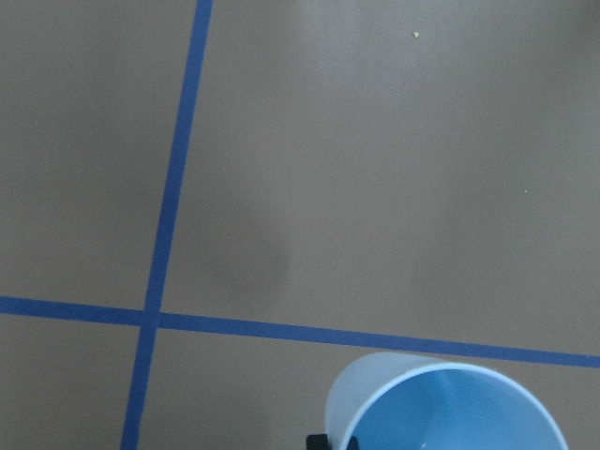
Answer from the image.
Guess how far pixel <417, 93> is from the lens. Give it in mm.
325
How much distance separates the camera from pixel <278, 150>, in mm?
297
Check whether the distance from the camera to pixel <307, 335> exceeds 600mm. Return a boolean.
false
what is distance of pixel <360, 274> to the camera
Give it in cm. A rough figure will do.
31
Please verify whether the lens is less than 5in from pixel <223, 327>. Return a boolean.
false
